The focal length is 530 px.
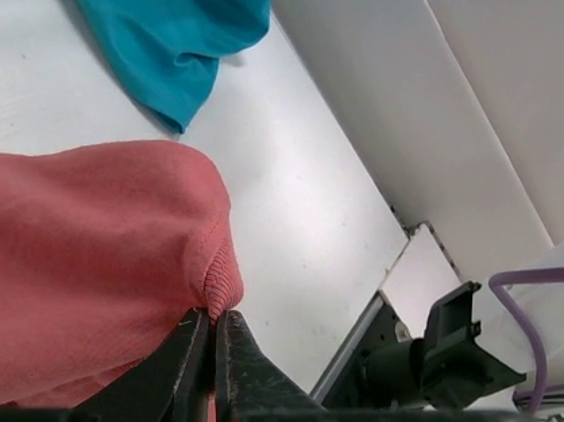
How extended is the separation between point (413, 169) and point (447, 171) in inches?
1.72

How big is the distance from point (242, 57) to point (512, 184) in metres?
0.371

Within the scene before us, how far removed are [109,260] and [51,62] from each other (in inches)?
11.75

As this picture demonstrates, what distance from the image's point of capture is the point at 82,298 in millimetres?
155

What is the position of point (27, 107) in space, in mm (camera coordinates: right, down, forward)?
(-178, -73, 361)

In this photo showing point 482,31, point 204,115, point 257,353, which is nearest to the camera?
point 257,353

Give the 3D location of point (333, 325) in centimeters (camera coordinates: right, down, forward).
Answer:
(5.1, 11.3, 51.9)

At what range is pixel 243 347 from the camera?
0.355ft

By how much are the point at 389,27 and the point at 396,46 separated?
2.4 centimetres

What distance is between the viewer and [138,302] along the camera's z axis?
150mm

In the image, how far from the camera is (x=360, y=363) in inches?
20.23

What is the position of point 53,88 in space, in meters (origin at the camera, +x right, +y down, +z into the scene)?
(-0.169, -0.091, 0.384)

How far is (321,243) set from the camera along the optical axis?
0.562 meters

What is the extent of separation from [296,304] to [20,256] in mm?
351

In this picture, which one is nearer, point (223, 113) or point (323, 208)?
point (223, 113)

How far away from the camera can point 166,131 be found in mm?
454

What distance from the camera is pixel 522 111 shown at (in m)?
0.659

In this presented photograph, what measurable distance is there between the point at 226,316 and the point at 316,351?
1.212 ft

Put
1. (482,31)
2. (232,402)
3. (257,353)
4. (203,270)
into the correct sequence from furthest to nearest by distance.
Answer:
(482,31), (203,270), (257,353), (232,402)

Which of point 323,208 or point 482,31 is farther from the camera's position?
point 482,31

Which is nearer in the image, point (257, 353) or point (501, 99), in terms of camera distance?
point (257, 353)

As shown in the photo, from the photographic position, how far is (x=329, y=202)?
1.986ft

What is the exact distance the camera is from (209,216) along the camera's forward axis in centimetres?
16.0
